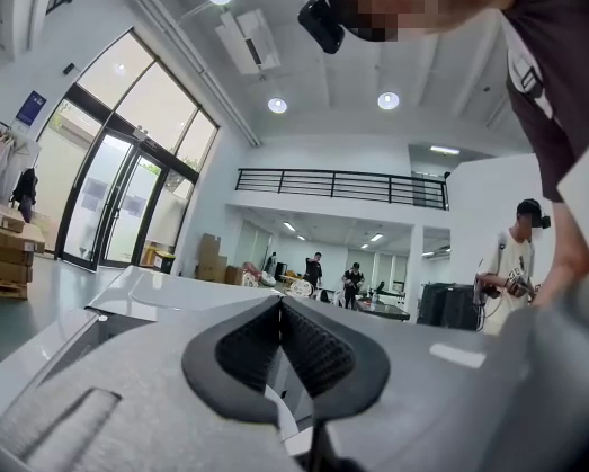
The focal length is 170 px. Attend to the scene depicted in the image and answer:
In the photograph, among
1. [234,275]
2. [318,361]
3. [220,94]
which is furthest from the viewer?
[234,275]

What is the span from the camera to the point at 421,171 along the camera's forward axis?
153.93 inches

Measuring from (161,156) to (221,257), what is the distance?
2923mm

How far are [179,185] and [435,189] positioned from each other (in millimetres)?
6228

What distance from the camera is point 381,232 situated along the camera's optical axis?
436.7 centimetres

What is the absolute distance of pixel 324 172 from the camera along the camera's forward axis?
13.583ft

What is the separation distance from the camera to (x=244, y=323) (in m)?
0.08

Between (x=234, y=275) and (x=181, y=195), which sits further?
(x=234, y=275)

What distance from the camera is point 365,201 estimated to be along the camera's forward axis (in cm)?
385.6

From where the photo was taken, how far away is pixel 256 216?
17.608 ft

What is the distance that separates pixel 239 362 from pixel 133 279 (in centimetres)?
35.1

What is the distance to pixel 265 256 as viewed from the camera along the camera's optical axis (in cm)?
605.9

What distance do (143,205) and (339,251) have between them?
18.436ft

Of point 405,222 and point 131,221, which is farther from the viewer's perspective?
point 405,222

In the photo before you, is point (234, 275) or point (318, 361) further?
point (234, 275)

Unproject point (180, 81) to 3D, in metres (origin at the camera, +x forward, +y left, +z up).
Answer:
(2.495, 2.598, 3.507)

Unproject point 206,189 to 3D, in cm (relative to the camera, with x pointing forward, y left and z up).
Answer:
(376.4, 215.3, 110.8)

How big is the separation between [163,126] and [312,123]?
3.91 m

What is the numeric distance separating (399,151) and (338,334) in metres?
5.13

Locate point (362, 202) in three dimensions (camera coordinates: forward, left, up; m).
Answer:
(3.876, -1.613, 0.780)

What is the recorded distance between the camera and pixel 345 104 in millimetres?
3825

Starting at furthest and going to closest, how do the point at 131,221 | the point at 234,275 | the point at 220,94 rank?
the point at 234,275
the point at 220,94
the point at 131,221

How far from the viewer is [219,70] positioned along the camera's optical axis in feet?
9.05
